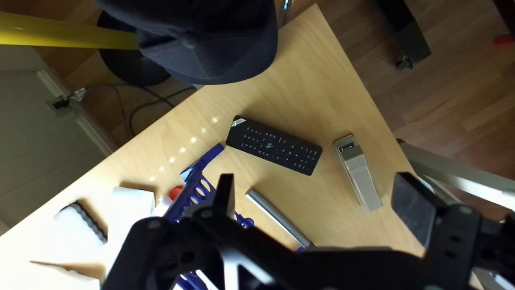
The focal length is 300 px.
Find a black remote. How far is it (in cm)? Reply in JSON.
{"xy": [273, 145], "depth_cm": 49.4}
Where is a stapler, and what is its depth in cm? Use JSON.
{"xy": [357, 173], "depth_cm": 47.3}
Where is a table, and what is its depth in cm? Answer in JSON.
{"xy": [306, 84], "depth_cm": 48.9}
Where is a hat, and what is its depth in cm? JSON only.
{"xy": [217, 44], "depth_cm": 30.1}
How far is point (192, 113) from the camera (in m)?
0.52
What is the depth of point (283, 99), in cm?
49.9
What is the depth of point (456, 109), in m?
1.20
